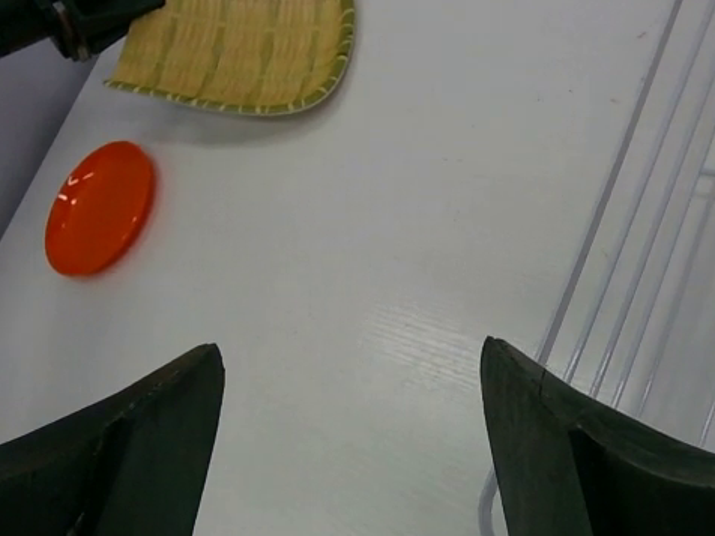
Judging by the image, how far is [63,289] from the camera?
611mm

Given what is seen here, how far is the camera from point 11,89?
0.707 metres

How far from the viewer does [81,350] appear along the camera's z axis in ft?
1.837

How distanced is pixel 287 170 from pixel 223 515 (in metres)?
0.274

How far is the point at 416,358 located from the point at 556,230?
0.118 metres

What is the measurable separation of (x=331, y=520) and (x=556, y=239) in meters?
0.224

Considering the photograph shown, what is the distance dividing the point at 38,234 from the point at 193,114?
23.8 centimetres

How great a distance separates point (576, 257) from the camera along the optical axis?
35.1cm

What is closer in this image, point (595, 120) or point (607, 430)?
point (607, 430)

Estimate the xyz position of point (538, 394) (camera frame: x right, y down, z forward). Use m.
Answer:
(0.032, 0.022, 0.103)

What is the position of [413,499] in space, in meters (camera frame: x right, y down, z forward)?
(0.033, 0.137, 0.347)

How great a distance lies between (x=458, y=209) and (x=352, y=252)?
0.085 metres

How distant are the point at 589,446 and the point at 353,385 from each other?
0.323 m

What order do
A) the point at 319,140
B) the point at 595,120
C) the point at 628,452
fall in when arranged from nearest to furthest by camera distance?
the point at 628,452, the point at 595,120, the point at 319,140

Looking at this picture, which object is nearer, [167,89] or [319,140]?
[319,140]

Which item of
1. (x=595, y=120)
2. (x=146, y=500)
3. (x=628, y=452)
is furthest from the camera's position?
(x=595, y=120)

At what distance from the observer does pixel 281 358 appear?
0.436 metres

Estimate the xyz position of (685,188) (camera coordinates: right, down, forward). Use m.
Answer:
(0.188, -0.046, 0.333)

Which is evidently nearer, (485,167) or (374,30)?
(485,167)

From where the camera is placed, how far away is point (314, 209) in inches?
18.59

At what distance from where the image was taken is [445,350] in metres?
0.372

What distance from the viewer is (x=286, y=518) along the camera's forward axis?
0.386 metres

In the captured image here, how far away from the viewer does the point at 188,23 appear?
0.559 m
